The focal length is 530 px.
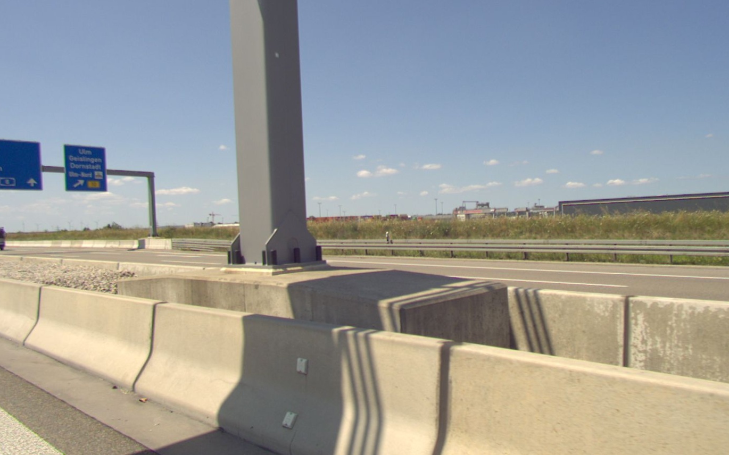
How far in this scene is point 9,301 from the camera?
867cm

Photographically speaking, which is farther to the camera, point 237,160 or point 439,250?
point 439,250

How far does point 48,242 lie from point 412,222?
224 feet

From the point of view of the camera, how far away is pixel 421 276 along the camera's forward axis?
5.19 m

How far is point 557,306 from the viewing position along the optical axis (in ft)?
16.0

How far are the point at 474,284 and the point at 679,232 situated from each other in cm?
2054

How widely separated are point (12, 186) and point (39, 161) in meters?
3.09

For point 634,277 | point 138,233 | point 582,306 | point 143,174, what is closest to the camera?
point 582,306

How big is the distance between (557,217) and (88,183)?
44.1 metres

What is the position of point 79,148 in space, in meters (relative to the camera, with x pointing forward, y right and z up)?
(51.16, -26.65, 7.23)

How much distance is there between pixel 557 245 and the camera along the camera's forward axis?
24.2 metres

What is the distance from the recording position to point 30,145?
48.3 meters

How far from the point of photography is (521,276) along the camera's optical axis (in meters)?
16.1

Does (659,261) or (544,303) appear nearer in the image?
(544,303)

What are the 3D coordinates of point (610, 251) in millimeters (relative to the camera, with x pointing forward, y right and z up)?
(20476, 9689, -908)

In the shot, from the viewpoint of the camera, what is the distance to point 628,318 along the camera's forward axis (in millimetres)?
4371

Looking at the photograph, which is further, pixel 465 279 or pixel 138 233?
pixel 138 233

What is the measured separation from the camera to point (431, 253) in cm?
2854

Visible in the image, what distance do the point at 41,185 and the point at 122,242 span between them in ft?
46.5

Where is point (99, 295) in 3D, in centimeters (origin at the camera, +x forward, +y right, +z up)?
(958, -465, -116)

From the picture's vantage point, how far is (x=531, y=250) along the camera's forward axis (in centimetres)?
2287

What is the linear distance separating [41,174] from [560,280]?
48.5m

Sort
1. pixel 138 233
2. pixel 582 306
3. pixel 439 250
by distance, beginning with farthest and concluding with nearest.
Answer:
pixel 138 233 > pixel 439 250 > pixel 582 306
